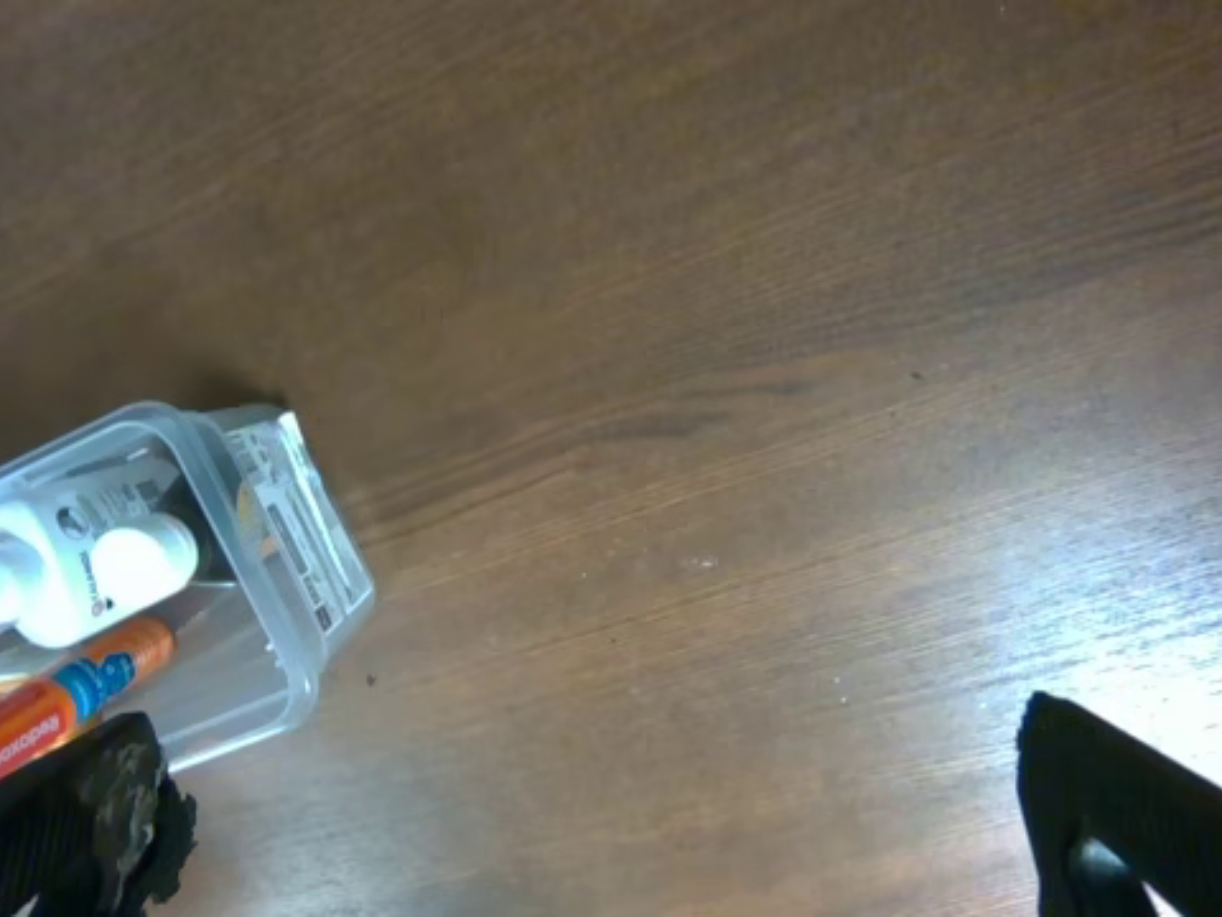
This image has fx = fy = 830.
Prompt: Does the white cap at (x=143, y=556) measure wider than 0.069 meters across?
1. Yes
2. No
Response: 2. No

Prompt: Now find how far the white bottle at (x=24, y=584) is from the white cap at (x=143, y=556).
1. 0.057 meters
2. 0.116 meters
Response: 1. 0.057 meters

